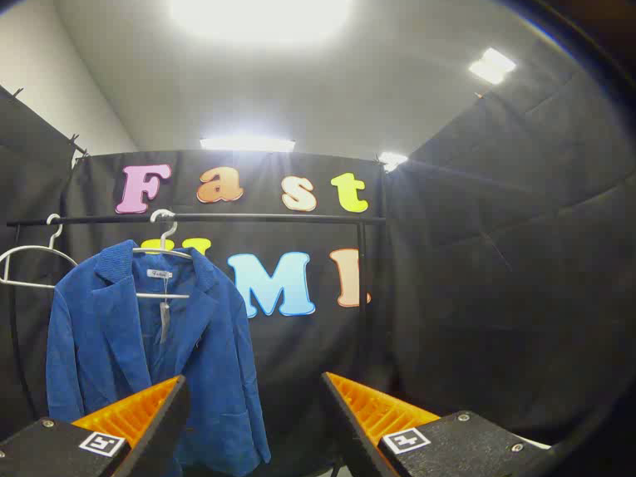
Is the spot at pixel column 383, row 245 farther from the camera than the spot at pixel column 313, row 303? Yes.
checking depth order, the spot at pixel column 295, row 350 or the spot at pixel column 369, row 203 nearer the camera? The spot at pixel column 295, row 350 sits closer.
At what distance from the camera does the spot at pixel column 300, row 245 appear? Approximately 1.172 meters.
